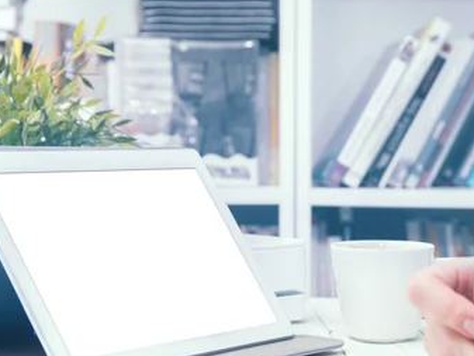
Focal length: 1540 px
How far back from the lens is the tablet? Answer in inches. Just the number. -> 41.6
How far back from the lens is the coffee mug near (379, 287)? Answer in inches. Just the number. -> 45.8
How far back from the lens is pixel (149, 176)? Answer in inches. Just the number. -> 44.6
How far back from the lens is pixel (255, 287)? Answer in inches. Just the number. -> 44.7
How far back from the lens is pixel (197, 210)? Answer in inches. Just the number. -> 45.1
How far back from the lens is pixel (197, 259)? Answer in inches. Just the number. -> 43.6
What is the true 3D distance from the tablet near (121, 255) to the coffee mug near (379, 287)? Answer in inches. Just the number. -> 8.3
